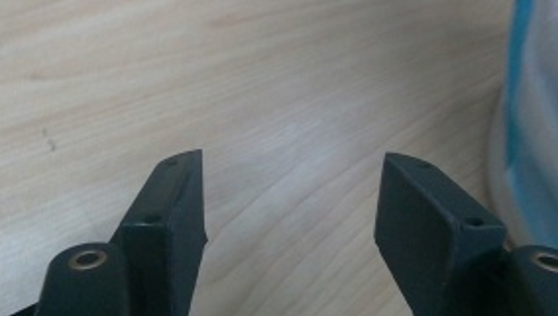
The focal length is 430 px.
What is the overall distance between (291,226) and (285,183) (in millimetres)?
20

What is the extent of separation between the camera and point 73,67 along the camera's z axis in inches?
7.63

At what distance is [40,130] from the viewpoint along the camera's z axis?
173 mm

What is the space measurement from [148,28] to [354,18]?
116mm

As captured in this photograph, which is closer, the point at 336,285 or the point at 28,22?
the point at 336,285

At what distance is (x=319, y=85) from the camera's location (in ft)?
0.712

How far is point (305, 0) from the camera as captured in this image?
25.1cm

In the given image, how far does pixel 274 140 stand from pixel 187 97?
45 mm

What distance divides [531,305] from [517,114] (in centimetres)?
12.8

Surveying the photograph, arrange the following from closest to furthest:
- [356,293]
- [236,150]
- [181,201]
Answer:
[181,201] < [356,293] < [236,150]

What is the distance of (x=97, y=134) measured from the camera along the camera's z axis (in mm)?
178

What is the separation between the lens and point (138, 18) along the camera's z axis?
0.218m

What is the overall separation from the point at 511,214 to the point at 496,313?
4.63 inches

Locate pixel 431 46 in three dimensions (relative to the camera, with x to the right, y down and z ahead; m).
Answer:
(0.086, -0.064, 0.250)

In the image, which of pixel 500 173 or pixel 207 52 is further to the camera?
pixel 207 52

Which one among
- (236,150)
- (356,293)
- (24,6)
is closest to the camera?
(356,293)

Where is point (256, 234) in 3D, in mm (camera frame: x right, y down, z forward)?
(-9, 30, 168)

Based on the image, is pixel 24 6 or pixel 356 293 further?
pixel 24 6

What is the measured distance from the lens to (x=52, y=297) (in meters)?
0.059

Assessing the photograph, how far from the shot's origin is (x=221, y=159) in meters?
0.183

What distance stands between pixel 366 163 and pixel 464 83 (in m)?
0.085

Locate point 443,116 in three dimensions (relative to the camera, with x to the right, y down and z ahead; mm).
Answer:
(83, -21, 221)

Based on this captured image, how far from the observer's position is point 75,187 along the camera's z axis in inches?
6.42
